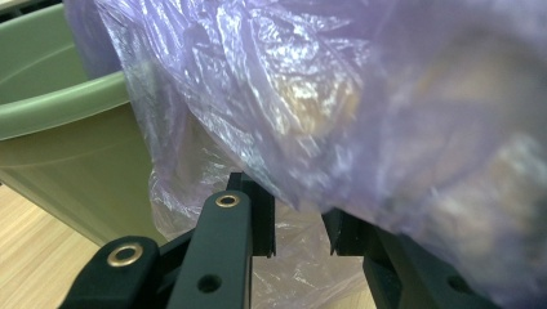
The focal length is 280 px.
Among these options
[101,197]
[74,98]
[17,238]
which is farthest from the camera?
[17,238]

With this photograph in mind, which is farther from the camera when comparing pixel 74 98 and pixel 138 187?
pixel 138 187

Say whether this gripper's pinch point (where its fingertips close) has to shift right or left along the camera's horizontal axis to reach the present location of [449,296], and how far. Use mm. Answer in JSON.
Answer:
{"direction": "right", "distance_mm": 21}

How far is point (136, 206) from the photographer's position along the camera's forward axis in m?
0.157

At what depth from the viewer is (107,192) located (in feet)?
0.467

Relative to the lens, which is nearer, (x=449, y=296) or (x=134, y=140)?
(x=449, y=296)

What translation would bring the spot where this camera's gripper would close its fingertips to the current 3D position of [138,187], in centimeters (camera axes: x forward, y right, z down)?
(3.1, -8.0, 1.0)

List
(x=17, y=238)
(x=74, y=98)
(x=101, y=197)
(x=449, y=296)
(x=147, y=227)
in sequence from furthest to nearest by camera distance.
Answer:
(x=17, y=238), (x=147, y=227), (x=101, y=197), (x=74, y=98), (x=449, y=296)

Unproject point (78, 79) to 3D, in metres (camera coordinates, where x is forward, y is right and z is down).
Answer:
(0.256, -0.181, -0.070)

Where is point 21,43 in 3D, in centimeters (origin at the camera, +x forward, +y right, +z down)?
(21.9, -19.9, -8.8)

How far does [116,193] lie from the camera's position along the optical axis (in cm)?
14.5

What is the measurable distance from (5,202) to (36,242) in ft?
0.367

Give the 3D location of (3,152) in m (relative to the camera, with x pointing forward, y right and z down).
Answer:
(0.116, -0.112, -0.001)

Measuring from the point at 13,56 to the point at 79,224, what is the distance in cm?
15.4

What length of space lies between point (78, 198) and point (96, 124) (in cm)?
5.4

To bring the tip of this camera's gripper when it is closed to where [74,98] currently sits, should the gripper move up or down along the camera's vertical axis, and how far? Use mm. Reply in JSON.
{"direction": "up", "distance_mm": 27}

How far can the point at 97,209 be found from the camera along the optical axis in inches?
5.94

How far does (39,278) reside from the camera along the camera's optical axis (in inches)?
10.70

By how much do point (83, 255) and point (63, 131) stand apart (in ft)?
0.770

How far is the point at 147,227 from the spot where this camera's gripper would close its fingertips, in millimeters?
112

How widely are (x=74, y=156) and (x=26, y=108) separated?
0.099 feet

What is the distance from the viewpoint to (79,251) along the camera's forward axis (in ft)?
0.945

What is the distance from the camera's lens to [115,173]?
135 mm

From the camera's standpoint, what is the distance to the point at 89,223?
0.530ft

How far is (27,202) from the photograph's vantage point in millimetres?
357

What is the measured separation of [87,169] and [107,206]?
0.031 meters

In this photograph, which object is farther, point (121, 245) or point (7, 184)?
point (7, 184)
